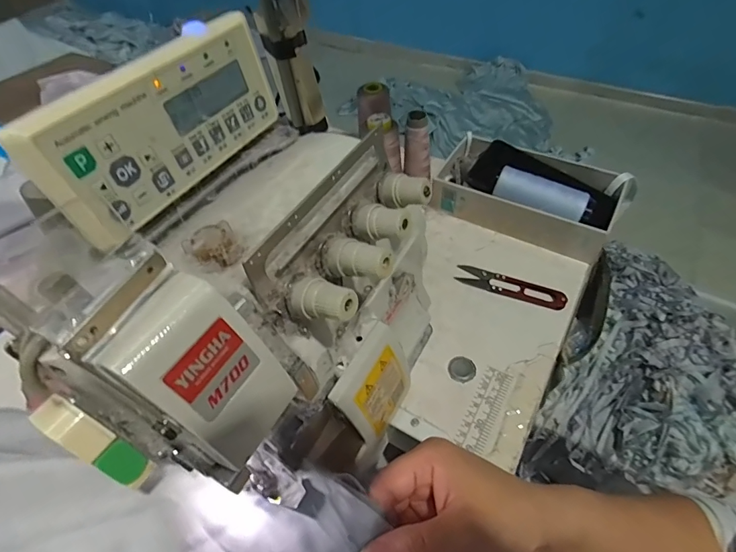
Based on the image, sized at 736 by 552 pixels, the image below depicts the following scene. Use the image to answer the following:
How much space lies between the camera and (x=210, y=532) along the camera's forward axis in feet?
0.753

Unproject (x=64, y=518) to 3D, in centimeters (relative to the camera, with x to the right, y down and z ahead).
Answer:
(-14.4, 11.5, 20.4)

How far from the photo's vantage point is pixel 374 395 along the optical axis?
310mm

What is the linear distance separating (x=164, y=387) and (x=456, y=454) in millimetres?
185

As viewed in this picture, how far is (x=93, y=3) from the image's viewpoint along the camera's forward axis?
207.6 centimetres

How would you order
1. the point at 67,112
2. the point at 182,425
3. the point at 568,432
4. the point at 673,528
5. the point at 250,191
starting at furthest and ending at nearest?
the point at 568,432, the point at 673,528, the point at 250,191, the point at 67,112, the point at 182,425

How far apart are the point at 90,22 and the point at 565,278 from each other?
7.984 feet

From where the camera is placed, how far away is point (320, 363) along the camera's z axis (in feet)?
0.833

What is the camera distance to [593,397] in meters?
0.768

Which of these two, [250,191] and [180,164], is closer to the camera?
[180,164]

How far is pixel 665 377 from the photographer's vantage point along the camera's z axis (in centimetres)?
71.4

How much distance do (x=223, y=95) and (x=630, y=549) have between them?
401 millimetres

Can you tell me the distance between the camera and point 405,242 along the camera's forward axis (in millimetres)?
335

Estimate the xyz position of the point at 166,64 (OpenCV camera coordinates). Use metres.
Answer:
(-0.107, -0.113, 0.225)

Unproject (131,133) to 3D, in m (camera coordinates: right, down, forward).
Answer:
(-0.123, -0.074, 0.220)

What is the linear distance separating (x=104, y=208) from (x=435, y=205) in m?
0.396

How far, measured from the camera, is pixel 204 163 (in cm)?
26.0

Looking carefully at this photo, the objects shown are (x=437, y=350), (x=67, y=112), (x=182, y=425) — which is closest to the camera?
(x=182, y=425)

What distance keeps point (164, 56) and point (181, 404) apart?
0.590ft

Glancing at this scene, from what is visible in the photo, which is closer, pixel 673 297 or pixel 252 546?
pixel 252 546

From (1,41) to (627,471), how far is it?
2528 mm

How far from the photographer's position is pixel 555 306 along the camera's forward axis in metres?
0.438

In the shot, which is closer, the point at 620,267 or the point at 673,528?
the point at 673,528
